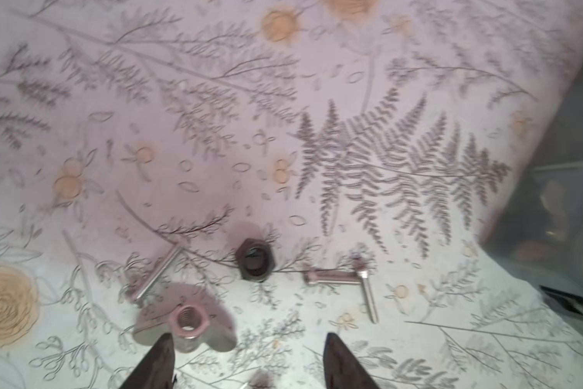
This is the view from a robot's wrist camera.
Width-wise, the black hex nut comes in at 20 mm.
